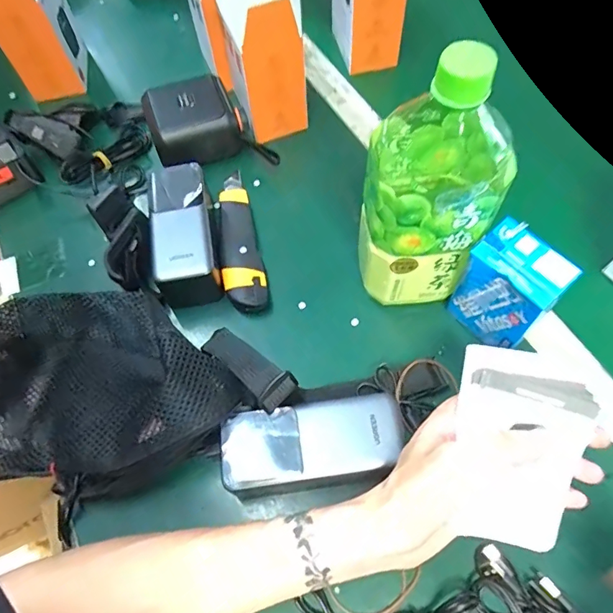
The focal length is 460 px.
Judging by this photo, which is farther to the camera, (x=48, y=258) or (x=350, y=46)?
(x=350, y=46)

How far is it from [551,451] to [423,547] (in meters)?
0.10

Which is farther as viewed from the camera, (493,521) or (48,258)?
(48,258)

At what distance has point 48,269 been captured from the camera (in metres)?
0.46

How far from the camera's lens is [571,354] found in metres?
0.38

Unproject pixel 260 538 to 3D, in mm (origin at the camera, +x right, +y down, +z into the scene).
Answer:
(-28, 143, 288)

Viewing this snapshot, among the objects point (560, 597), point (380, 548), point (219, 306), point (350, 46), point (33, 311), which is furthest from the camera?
point (350, 46)

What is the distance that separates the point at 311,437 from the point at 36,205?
1.250ft

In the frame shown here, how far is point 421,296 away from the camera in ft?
1.34

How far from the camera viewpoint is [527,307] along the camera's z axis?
317mm

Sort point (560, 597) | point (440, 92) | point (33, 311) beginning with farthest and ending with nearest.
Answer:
point (33, 311)
point (560, 597)
point (440, 92)

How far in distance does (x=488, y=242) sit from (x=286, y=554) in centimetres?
24.5

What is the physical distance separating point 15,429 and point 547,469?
1.240 feet

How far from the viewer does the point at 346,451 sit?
32.1 cm

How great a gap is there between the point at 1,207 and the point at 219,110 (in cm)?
25.4

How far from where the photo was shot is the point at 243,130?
48.5 cm

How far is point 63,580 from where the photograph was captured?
10.82 inches

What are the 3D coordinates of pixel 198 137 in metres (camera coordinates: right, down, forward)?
(-0.109, -0.171, 0.468)

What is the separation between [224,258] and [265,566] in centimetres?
25.7

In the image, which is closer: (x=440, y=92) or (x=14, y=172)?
(x=440, y=92)

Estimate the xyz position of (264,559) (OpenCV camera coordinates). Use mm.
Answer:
(-25, 154, 282)

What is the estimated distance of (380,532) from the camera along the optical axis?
0.28 meters

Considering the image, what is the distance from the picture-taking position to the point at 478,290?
13.91 inches
